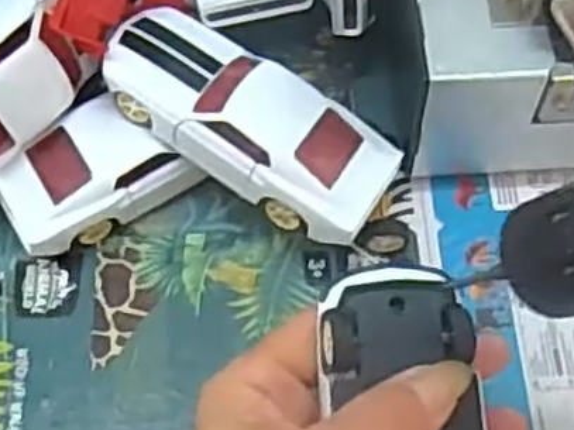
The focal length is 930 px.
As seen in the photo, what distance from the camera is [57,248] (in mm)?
400

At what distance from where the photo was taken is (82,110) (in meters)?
0.401

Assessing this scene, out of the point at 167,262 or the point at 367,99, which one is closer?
the point at 167,262

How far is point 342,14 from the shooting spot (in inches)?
16.39

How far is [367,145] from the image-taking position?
39.4 centimetres

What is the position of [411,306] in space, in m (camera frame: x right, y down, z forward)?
(0.042, 0.031, 0.329)

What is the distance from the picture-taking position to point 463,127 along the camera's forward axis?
43.3 cm

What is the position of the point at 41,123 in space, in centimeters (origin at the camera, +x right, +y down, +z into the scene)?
(-10.6, -4.0, 39.4)

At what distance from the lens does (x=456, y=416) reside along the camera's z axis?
1.058ft

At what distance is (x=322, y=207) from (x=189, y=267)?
0.231 feet

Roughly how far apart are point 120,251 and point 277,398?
4.97 inches

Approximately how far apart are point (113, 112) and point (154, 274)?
73mm

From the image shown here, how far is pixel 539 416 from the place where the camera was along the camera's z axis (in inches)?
14.94

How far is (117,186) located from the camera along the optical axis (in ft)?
1.292

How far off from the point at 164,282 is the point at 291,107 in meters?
0.095

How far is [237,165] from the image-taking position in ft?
1.244

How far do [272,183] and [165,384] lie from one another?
0.094 metres

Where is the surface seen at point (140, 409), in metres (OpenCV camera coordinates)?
(-0.060, 0.078, 0.382)

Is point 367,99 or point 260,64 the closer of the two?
point 260,64

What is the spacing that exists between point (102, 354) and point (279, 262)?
8.5 centimetres
